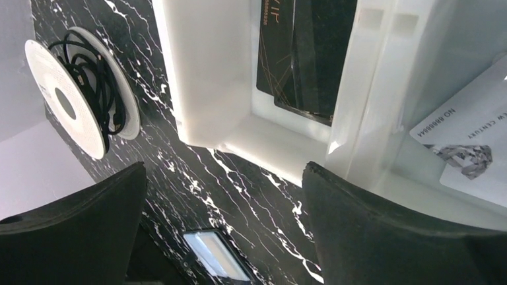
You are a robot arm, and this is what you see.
Operator: Would taping a card over the right half of the image leave the pale card @ (469, 146) mostly uncovered? Answer in JSON.
Robot: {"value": "no"}
Operator: If the robot was trying to centre the pale card @ (469, 146), did its aim overshoot to the right? Answer in JSON.
Robot: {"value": "no"}
